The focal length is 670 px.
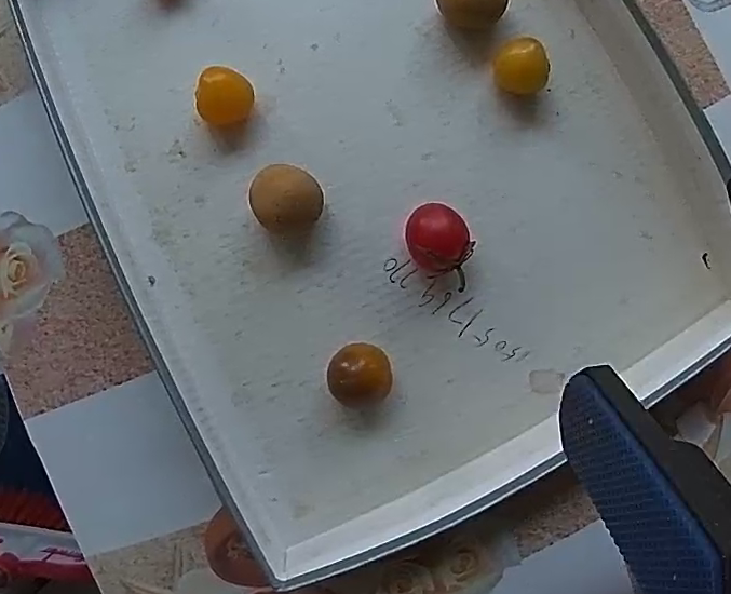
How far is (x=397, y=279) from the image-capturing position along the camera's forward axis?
9.71 inches

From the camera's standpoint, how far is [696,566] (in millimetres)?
66

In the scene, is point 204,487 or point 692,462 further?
point 204,487

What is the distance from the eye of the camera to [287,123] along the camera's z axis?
0.246 m

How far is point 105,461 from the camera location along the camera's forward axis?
0.249 metres

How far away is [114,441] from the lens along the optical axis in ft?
0.816

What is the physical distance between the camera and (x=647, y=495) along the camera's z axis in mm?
79

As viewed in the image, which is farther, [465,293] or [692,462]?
[465,293]

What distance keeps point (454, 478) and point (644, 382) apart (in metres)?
0.079

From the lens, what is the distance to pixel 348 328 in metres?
0.247

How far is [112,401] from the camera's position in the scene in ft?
0.816

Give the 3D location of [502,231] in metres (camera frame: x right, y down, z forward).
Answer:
(0.052, -0.024, 0.249)

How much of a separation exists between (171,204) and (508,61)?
139mm

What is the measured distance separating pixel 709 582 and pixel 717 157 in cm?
20.0

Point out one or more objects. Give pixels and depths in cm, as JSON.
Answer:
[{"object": "shallow white tray", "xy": [641, 46], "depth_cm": 22.8}]

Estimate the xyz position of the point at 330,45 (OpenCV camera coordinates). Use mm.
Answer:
(-12, -97, 247)

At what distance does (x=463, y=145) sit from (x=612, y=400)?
0.172 m
